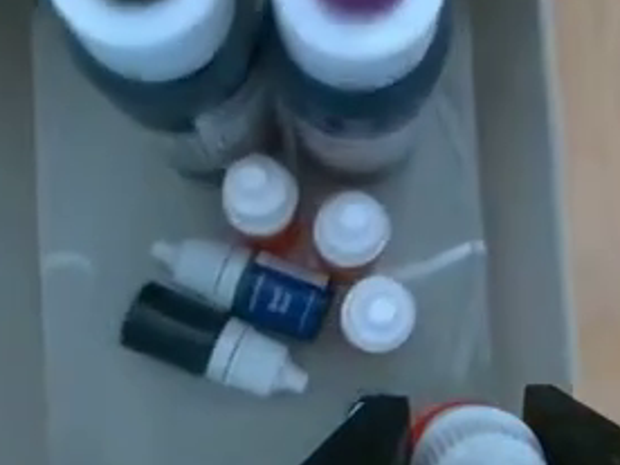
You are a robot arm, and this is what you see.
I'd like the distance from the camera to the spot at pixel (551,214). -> 15.5 centimeters
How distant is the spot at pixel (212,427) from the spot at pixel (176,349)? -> 2.7 centimeters
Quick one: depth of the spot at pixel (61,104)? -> 21.4 centimeters
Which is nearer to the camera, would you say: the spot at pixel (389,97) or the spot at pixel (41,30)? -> the spot at pixel (389,97)
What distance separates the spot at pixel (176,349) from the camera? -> 19.0 centimeters
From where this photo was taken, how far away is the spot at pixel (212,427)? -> 20.1 centimeters
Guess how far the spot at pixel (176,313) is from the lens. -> 19.0 centimeters
